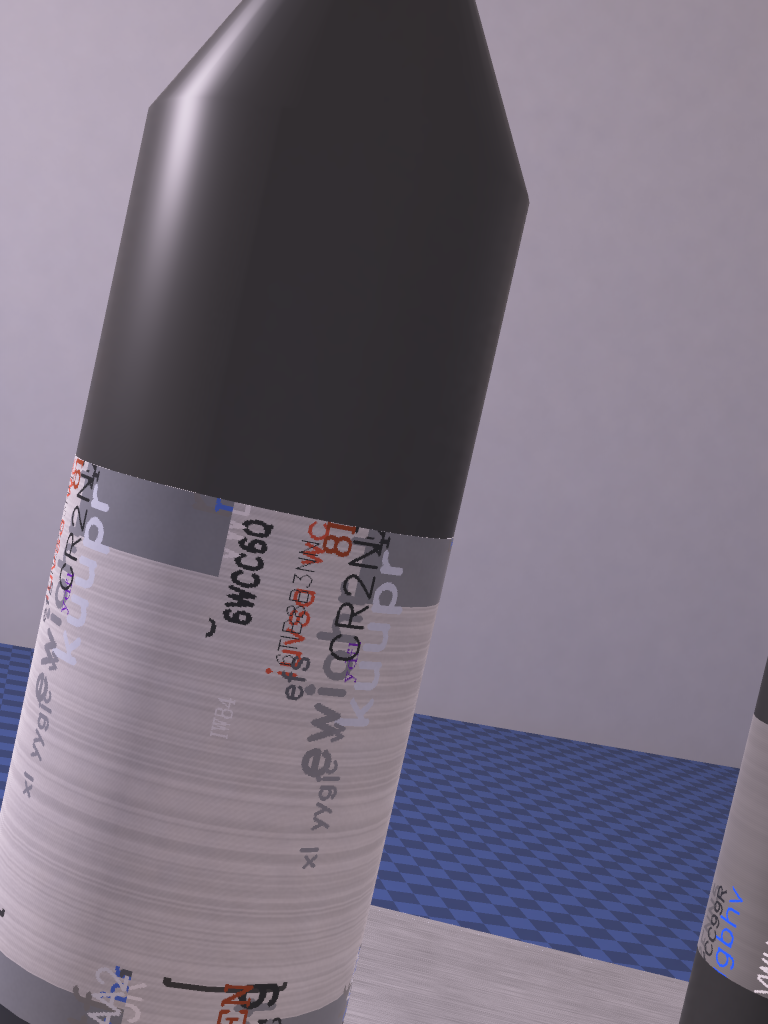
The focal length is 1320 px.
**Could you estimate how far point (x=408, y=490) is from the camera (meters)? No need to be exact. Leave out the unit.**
0.3

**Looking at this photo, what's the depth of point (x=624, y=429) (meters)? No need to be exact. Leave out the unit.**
2.9

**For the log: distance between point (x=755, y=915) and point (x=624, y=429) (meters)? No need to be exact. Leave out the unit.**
2.6

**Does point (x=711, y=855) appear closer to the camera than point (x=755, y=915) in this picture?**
no

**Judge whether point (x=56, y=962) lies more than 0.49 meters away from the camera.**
no

